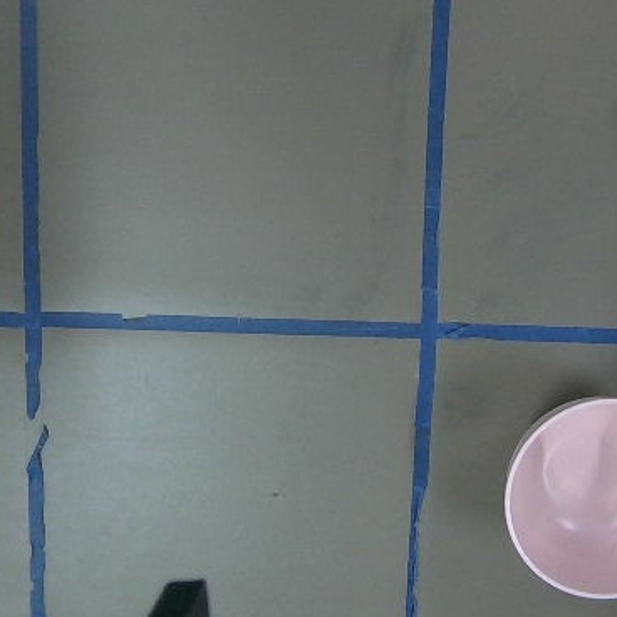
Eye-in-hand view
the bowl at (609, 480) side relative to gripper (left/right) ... right
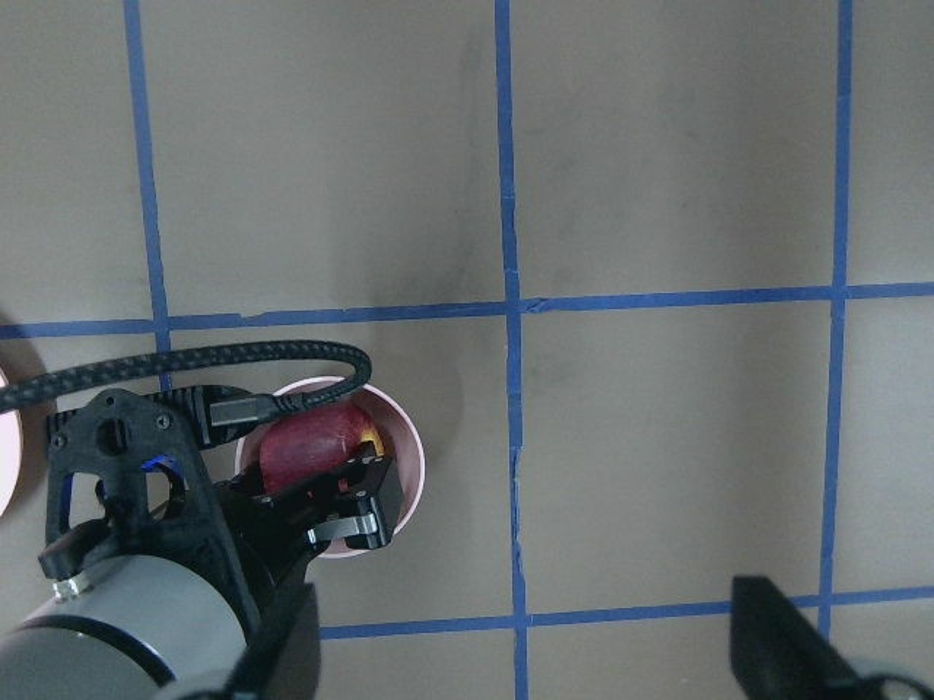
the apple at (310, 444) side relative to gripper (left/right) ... left
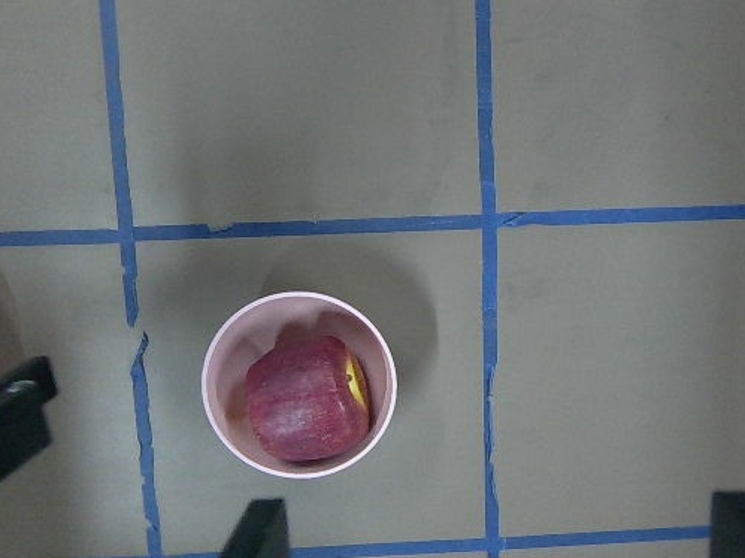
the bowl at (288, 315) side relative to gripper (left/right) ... left
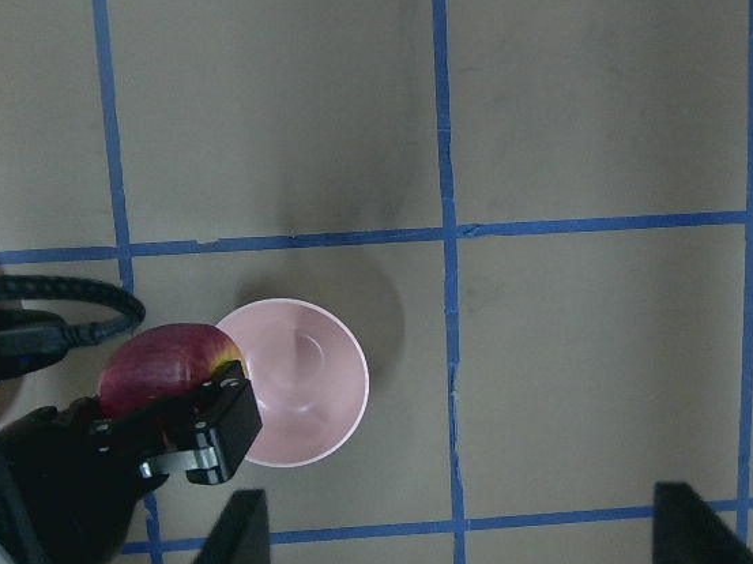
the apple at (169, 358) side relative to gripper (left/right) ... left
